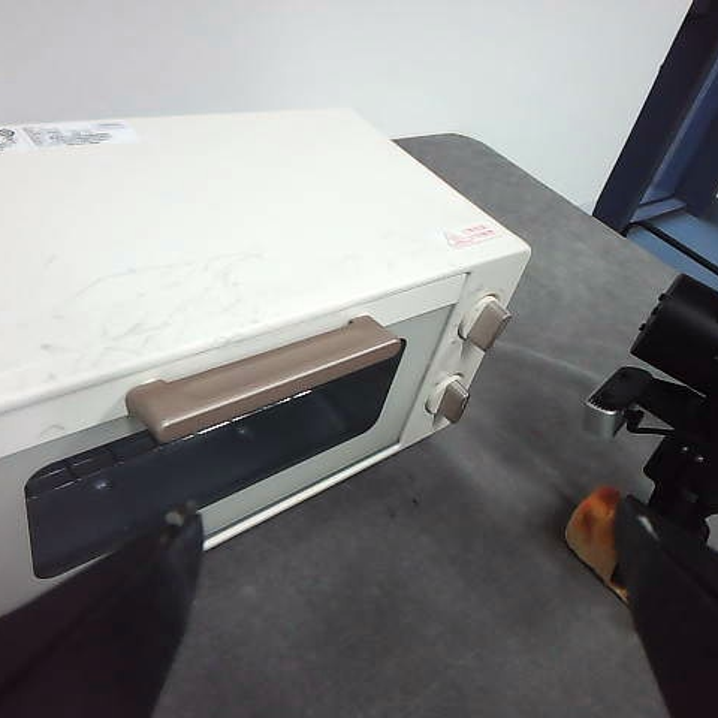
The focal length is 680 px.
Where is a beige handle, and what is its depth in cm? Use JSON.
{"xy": [181, 407], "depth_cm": 28.0}
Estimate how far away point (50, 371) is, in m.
0.26
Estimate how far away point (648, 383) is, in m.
0.47
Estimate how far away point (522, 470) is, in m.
0.59
